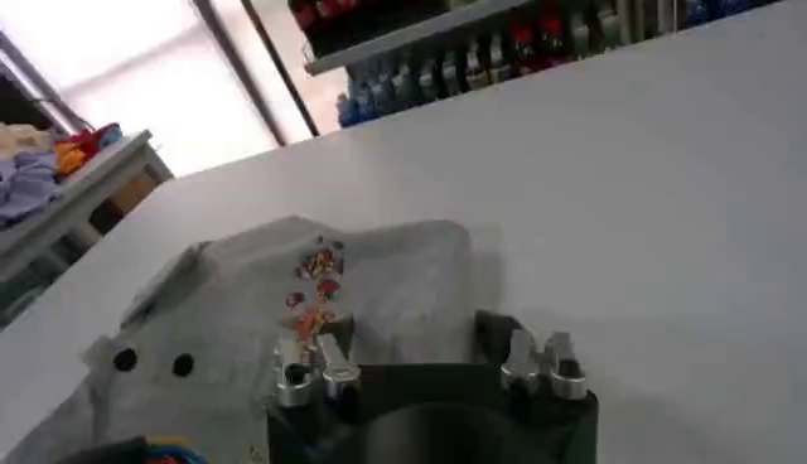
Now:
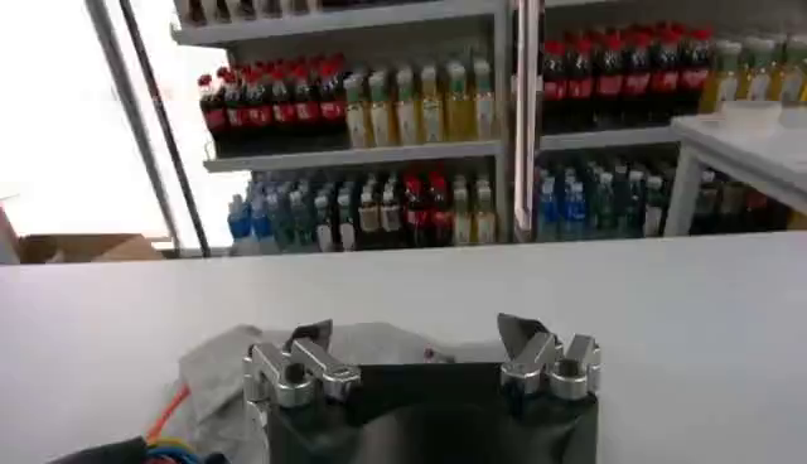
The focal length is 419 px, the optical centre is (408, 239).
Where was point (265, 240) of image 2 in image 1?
hidden
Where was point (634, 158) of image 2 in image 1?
out of view
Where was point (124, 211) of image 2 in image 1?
[242, 142]
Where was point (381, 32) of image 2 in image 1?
out of view
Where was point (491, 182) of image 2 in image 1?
[614, 9]
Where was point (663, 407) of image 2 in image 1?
out of view
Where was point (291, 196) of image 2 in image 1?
[394, 81]
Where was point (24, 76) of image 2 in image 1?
[131, 33]
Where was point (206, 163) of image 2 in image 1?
[307, 66]
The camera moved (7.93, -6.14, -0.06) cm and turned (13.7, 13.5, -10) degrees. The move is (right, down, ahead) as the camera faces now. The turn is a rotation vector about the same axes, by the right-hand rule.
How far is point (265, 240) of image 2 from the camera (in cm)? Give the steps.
Match in image 1: hidden, so can't triangulate
Depth by eye ≈ 137.0 cm
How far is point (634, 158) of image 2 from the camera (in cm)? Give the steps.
Match in image 1: out of view, so can't triangulate
Depth by eye ≈ 131.8 cm
